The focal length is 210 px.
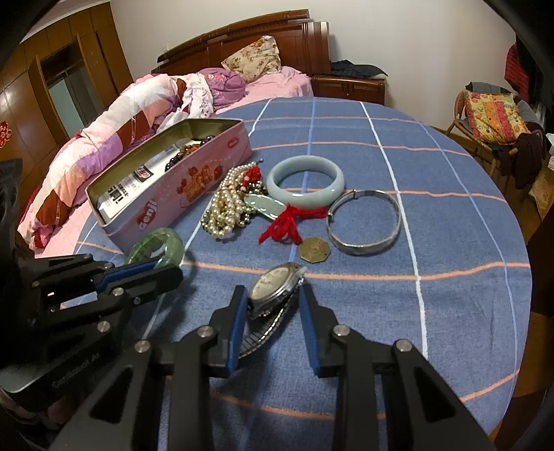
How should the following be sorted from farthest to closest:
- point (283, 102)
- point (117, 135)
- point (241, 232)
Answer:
point (117, 135), point (283, 102), point (241, 232)

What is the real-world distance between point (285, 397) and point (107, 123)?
1069mm

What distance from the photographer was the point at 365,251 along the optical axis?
0.463 ft

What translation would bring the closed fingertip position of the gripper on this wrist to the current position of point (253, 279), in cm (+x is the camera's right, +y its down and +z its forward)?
(-1.3, -0.7, 1.8)

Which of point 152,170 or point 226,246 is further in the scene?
point 152,170

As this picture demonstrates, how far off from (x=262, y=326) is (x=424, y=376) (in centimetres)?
9.0

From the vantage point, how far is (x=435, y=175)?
0.17 metres

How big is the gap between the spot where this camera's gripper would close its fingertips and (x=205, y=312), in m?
0.05

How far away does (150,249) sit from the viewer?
166 mm

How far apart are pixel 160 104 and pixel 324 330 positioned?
1.09m

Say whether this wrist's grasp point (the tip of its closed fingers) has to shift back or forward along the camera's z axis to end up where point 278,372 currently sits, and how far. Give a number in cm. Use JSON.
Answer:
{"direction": "back", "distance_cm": 2.7}

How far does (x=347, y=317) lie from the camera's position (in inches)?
4.60

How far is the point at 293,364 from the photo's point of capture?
0.10m

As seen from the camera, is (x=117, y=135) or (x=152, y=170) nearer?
(x=152, y=170)

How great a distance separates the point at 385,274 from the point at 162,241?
0.17m

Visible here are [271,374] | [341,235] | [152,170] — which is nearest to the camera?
[271,374]

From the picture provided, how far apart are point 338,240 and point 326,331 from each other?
81 mm

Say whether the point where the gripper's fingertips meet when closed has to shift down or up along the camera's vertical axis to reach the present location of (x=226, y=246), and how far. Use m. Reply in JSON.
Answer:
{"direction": "up", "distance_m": 0.029}

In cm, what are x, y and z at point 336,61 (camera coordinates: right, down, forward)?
(55.9, -147.6, 126.2)

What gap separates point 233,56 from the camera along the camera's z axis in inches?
48.63

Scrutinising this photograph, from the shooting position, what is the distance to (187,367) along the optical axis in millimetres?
57

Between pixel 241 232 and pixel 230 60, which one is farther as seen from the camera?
pixel 230 60

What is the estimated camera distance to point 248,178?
0.20 meters

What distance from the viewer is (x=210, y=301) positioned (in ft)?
0.46

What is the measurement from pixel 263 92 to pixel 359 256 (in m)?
1.27

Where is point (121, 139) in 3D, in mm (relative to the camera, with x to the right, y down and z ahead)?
(-649, -424, 687)

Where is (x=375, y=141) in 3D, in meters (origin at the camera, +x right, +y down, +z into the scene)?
(0.137, -0.124, 0.232)
